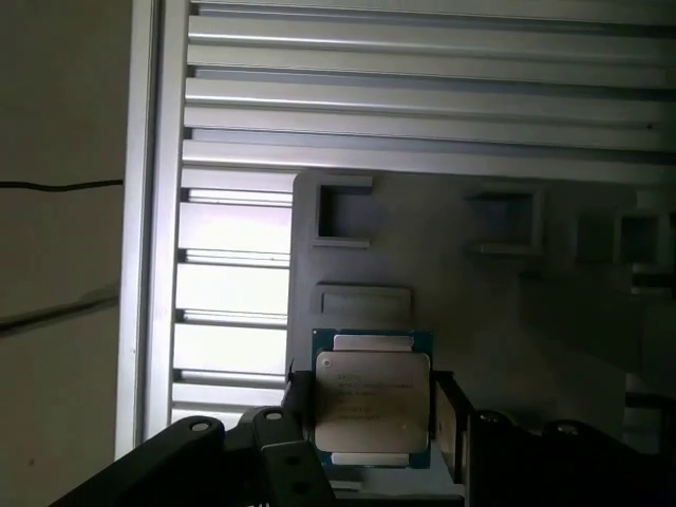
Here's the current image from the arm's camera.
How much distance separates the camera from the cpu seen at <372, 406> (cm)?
15.2 centimetres
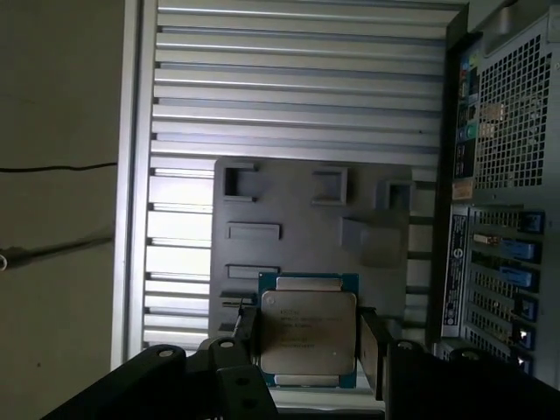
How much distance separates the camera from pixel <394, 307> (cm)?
38.5 centimetres
